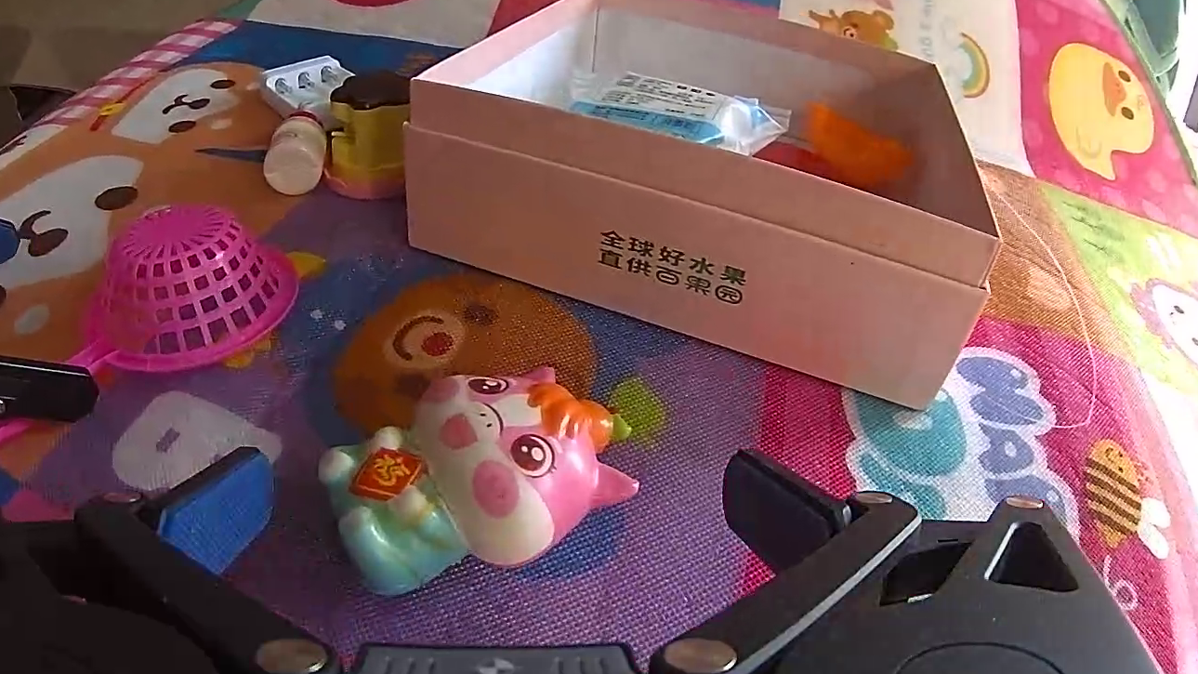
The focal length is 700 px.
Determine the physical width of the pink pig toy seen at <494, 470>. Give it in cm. about 4.1cm
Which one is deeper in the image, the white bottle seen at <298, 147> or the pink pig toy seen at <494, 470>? the white bottle
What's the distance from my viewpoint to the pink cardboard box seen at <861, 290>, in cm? about 19.0cm
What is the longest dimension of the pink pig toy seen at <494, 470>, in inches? about 2.4in
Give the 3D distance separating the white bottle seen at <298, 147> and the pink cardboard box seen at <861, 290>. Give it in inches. about 8.9in
